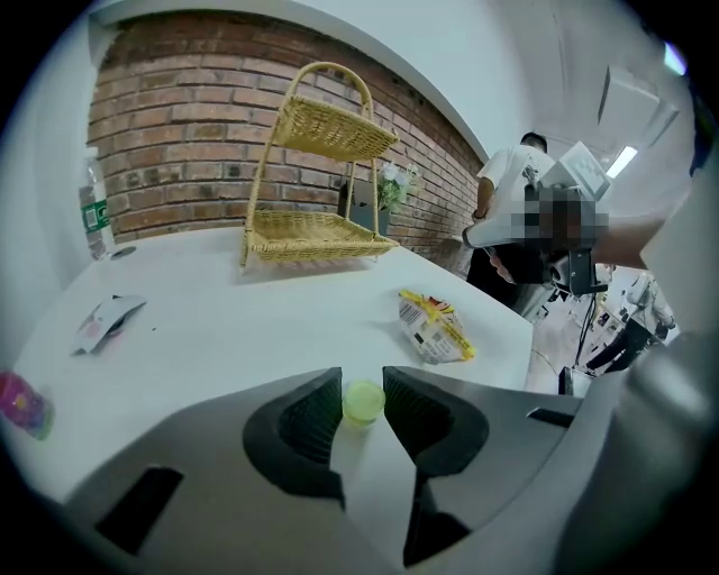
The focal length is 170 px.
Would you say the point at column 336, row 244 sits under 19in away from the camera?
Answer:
Yes.
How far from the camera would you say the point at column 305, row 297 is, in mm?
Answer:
Approximately 201mm.
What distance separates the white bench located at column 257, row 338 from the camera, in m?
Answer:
Approximately 0.13m.
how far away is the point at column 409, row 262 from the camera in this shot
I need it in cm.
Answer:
Approximately 40cm.
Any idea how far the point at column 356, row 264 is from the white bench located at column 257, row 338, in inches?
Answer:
Approximately 9in.
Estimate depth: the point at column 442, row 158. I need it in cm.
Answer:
Approximately 83cm.
